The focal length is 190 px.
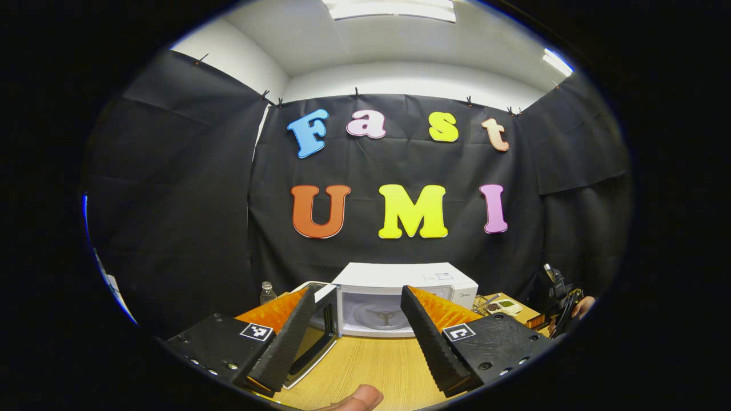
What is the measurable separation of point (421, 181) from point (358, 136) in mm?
418

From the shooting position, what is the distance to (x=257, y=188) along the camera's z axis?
81.7 centimetres

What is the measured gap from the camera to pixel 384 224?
0.821 meters

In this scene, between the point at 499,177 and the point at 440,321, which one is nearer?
the point at 440,321

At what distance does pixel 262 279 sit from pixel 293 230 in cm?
35.8

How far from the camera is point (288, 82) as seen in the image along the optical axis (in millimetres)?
1144

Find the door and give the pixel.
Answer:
(319, 331)

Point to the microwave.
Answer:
[373,310]

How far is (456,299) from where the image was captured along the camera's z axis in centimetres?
34.6

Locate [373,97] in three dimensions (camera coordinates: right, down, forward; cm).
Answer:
(7.1, -75.5, 91.7)

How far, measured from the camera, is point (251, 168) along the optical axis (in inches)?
32.60

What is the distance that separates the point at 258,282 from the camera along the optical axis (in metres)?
0.779

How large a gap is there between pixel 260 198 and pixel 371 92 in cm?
99.8

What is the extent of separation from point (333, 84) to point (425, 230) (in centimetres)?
128.7

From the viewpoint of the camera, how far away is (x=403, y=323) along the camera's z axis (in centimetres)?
44.1

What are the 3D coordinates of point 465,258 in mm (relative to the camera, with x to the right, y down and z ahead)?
(495, 277, 742)

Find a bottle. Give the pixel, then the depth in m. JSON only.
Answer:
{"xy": [267, 293], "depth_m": 0.405}

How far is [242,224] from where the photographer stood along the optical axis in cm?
76.4

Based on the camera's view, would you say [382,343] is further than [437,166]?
No

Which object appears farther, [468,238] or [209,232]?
[468,238]
